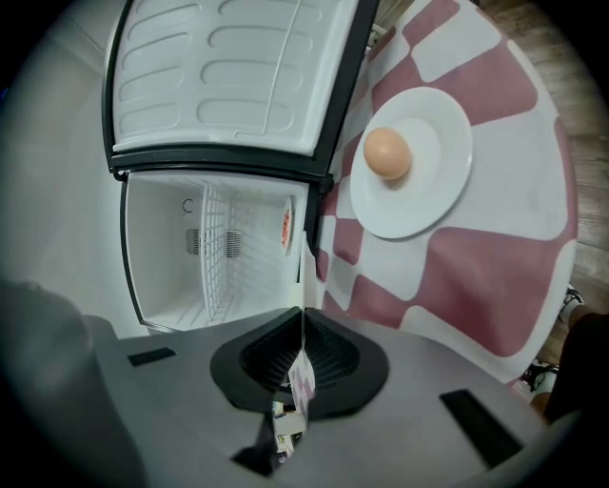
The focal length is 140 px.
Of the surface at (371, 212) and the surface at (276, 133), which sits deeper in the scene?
surface at (276, 133)
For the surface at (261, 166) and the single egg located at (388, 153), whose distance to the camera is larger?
surface at (261, 166)
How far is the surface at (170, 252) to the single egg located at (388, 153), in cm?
59.5
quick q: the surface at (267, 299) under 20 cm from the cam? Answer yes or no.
no
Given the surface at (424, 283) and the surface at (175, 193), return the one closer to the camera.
surface at (424, 283)
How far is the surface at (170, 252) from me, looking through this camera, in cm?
37.6
